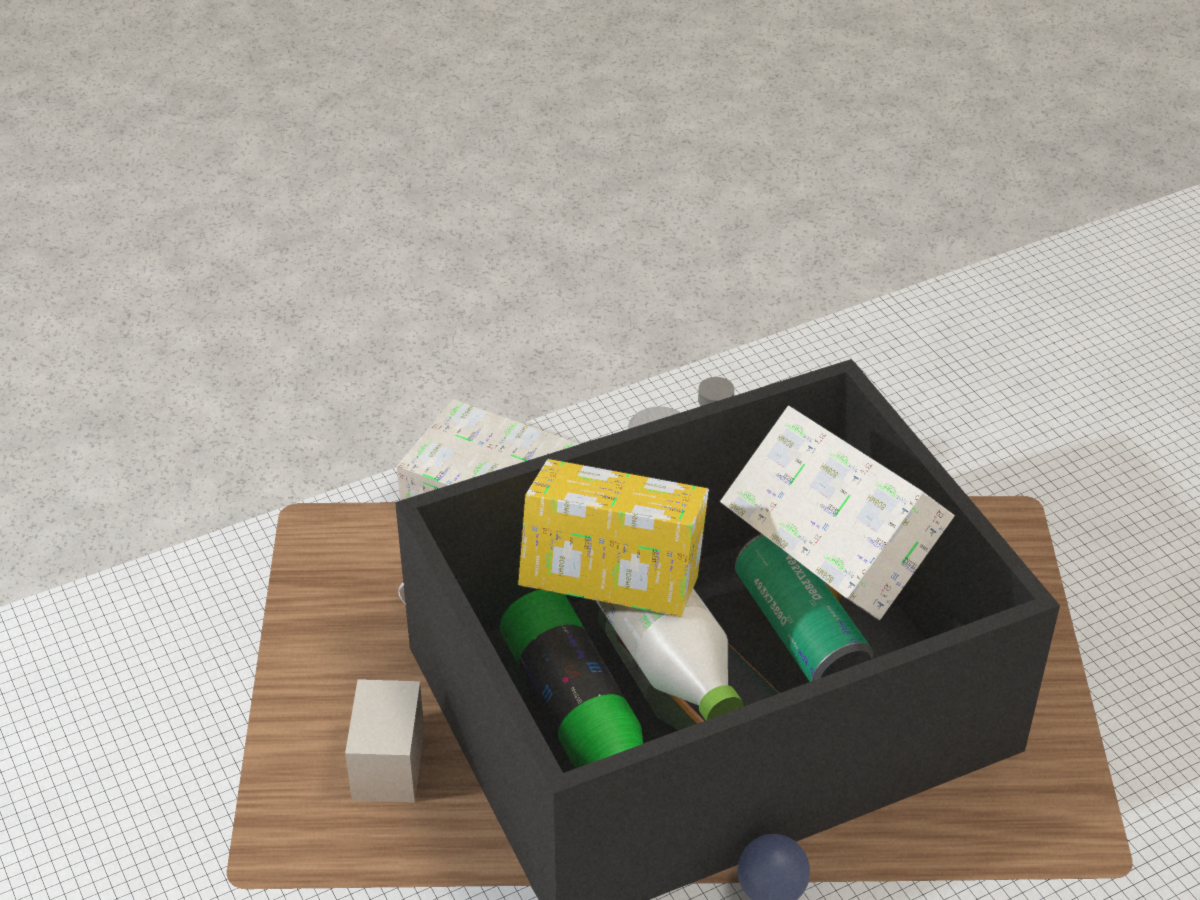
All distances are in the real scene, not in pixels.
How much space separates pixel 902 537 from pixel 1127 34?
2.418m

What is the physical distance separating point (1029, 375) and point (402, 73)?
186.3 cm

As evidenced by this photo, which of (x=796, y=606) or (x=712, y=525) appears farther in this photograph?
(x=712, y=525)

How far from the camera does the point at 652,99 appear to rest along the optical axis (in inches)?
133.81

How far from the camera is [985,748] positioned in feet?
4.943

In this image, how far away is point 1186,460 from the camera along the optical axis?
5.826 feet

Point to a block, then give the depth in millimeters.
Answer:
[385,741], 1470 millimeters

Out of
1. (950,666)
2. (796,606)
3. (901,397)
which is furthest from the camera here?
(901,397)

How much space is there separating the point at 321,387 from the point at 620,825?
1.593m

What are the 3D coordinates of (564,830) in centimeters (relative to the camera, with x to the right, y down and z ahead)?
(-2.4, 25.8, 133.2)

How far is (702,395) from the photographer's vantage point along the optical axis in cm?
162.5

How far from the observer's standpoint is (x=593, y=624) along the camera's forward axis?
1.628m

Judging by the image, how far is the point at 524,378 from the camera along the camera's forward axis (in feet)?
9.411

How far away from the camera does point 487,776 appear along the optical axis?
1.476 metres

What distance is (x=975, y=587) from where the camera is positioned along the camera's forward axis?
1505mm

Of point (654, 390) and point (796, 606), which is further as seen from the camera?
point (654, 390)

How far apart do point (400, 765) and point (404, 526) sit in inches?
7.06

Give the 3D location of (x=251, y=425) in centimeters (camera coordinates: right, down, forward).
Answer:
(-49.6, -3.5, 279.5)
